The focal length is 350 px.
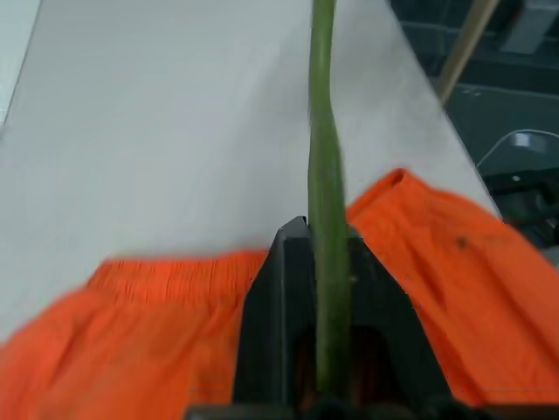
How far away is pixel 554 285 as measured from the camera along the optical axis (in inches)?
7.47

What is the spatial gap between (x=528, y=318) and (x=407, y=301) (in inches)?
6.43

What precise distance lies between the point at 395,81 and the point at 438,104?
44 millimetres

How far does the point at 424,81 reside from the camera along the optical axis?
306mm

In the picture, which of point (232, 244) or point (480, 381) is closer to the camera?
point (480, 381)

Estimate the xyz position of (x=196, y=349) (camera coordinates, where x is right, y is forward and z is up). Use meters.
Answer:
(-0.042, 0.177, -0.072)

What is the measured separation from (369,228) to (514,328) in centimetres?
9.6

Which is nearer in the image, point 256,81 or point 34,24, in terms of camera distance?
point 256,81

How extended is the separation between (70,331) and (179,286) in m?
0.06

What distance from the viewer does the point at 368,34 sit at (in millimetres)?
346

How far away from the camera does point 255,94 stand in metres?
0.31

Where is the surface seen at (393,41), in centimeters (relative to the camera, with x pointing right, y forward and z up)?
(11.4, 33.7, 16.6)

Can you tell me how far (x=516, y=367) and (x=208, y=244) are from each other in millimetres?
192

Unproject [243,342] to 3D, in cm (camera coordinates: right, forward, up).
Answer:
(-0.6, 6.1, -2.4)

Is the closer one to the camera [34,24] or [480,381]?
[480,381]

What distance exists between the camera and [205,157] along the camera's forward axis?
27.7 cm

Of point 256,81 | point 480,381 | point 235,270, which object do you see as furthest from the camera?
point 256,81

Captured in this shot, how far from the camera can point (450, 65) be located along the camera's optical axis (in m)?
0.70

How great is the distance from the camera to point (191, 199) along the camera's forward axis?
0.842ft

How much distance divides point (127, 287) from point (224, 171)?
11.0 centimetres

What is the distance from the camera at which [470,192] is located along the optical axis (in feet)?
0.81

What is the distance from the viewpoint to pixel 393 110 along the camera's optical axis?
11.49 inches

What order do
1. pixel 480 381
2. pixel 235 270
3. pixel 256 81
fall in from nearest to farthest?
pixel 480 381 → pixel 235 270 → pixel 256 81
